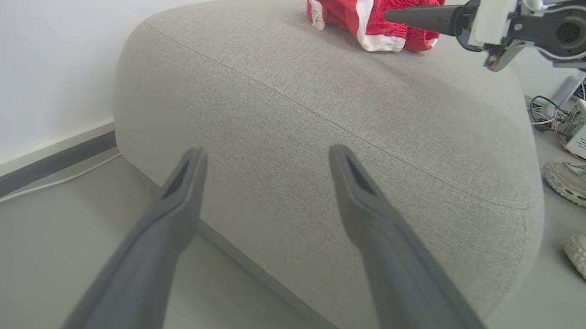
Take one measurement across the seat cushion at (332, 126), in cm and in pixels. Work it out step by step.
True span ≈ 49.4 cm
Edge pixels: (182, 6), (522, 278)
Apparent span = sqrt((522 - 182)^2 + (278 - 6)^2) = 435 px
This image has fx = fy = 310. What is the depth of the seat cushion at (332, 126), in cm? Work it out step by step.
Depth = focal length * true span / apparent span = 310 * 49.4 / 435 = 35.2 cm
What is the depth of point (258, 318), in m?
0.46
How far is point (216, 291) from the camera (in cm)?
47.0
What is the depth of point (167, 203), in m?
0.08
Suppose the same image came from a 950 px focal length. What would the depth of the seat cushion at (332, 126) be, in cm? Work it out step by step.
Depth = focal length * true span / apparent span = 950 * 49.4 / 435 = 107.9 cm
